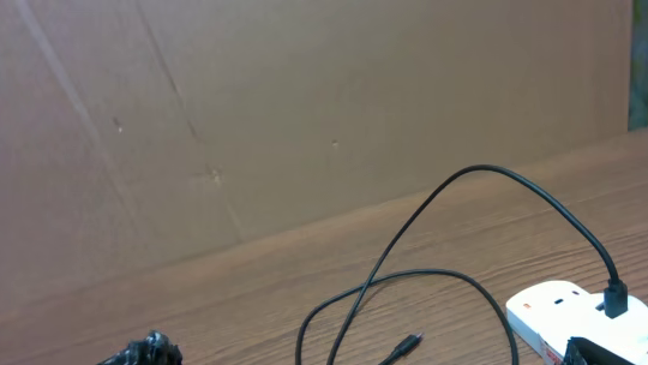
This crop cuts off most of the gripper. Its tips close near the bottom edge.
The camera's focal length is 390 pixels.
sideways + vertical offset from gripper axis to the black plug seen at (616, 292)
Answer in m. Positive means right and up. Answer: 0.160, -0.083
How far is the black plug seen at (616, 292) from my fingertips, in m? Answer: 0.229
